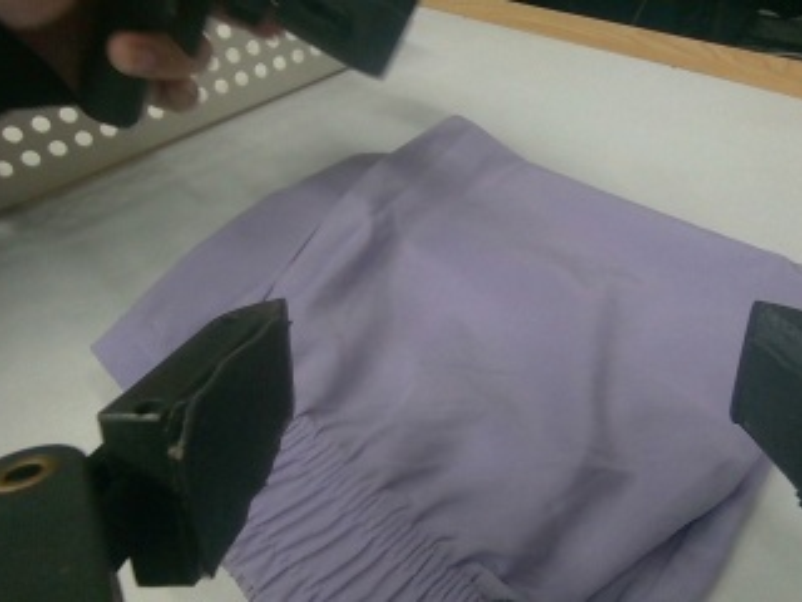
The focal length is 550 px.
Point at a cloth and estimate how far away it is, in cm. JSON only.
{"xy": [517, 339], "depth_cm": 21.6}
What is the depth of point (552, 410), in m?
0.192
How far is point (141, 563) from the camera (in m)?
0.064
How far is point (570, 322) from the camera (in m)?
0.219
